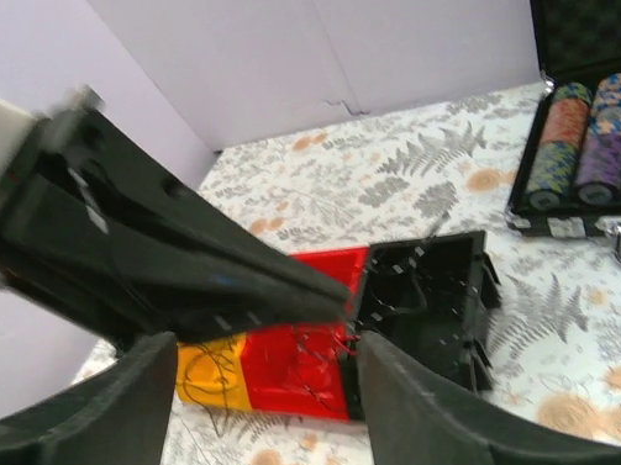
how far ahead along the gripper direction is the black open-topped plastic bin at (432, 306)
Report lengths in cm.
23.2 cm
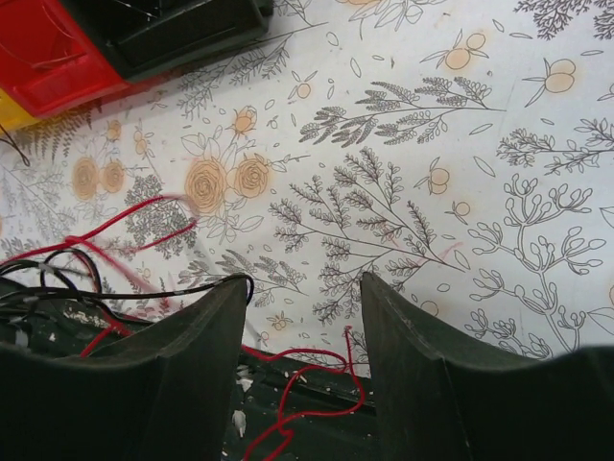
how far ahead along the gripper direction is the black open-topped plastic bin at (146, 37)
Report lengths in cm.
16.6 cm
